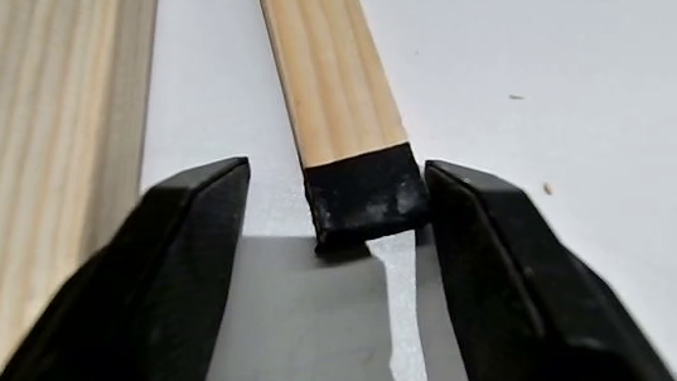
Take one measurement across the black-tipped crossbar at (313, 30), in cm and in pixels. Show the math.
Physical size ≈ 2.8 cm
Edges: (270, 41), (364, 18)
Size in the image = sqrt((364 - 270)^2 + (41 - 18)^2) = 97 px
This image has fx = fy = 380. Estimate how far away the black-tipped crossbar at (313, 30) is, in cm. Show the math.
Depth = focal length * physical size / size in the image = 380 * 2.8 / 97 = 11.0 cm
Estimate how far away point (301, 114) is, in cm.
10.1
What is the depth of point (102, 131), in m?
0.099
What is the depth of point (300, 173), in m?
0.113
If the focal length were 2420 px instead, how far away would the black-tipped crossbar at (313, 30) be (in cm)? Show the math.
Depth = focal length * physical size / size in the image = 2420 * 2.8 / 97 = 69.9 cm
